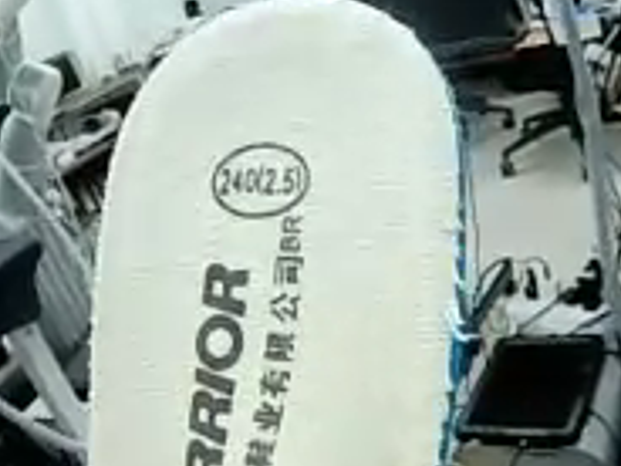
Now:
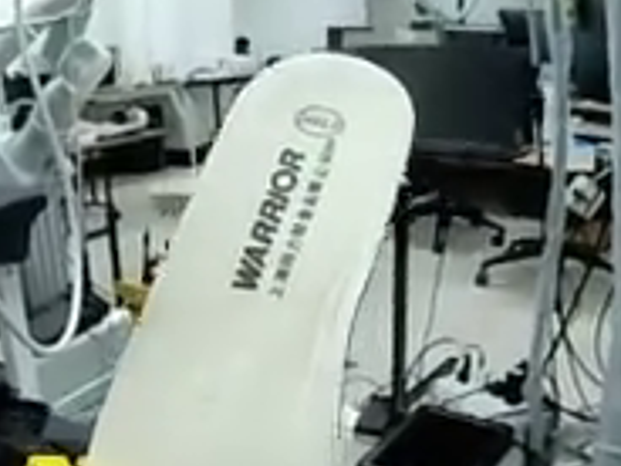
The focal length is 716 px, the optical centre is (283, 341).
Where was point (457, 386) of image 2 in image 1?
[528, 305]
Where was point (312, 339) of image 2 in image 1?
moved
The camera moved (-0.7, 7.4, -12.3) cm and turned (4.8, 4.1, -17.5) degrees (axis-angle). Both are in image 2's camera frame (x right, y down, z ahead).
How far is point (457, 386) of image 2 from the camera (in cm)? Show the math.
Same point in image 1: (528, 305)
Lens distortion: too large to triangulate
Depth by eye ~ 140.8 cm
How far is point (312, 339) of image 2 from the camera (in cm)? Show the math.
Same point in image 1: it moved, so can't triangulate
Depth by eye ~ 21.6 cm
